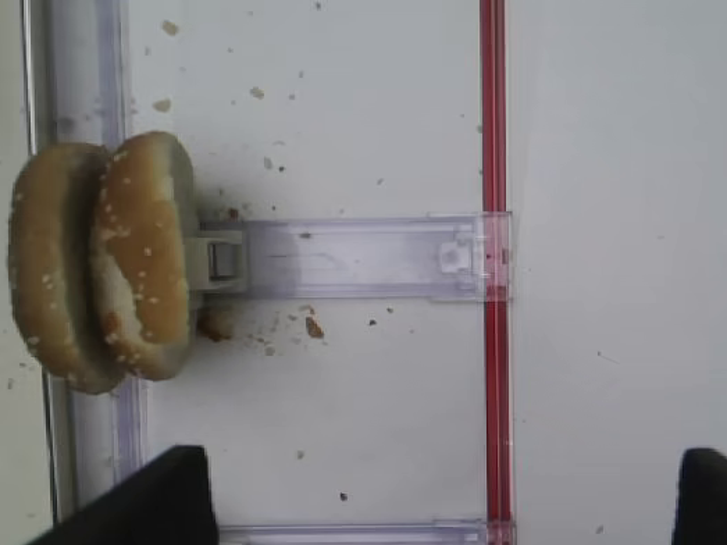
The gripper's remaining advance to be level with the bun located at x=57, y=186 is 112 mm.
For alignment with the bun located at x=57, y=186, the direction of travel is left.
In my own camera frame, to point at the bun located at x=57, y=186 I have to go up.
